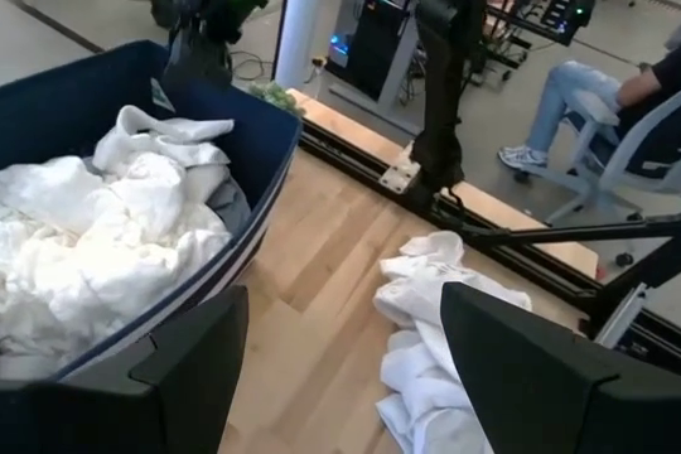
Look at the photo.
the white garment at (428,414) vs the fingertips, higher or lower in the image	lower
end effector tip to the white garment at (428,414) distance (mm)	446
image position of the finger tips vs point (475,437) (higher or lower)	higher
